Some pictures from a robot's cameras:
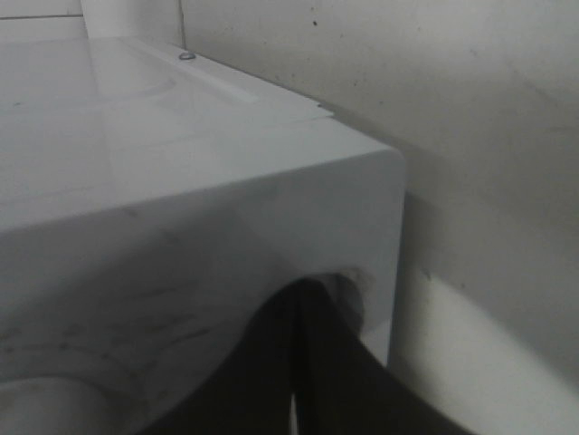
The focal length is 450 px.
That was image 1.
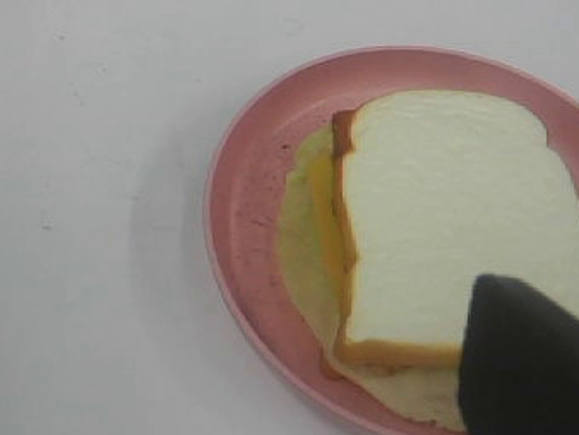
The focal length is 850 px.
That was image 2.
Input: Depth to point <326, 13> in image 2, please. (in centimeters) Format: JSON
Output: {"value_cm": 50.9}
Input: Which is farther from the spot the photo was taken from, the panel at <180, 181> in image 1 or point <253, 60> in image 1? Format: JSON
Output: {"value": "point <253, 60> in image 1"}
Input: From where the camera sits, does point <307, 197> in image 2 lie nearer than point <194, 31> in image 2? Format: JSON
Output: {"value": true}
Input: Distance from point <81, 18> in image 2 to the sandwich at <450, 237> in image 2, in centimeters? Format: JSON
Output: {"value_cm": 26.0}
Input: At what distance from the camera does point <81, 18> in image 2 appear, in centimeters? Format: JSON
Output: {"value_cm": 49.2}
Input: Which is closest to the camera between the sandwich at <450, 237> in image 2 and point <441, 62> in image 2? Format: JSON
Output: {"value": "sandwich at <450, 237> in image 2"}
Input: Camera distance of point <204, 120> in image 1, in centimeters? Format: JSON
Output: {"value_cm": 12.3}
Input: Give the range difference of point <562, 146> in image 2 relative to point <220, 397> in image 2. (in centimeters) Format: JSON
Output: {"value_cm": 6.7}
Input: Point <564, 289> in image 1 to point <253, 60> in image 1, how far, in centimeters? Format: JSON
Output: {"value_cm": 16.8}
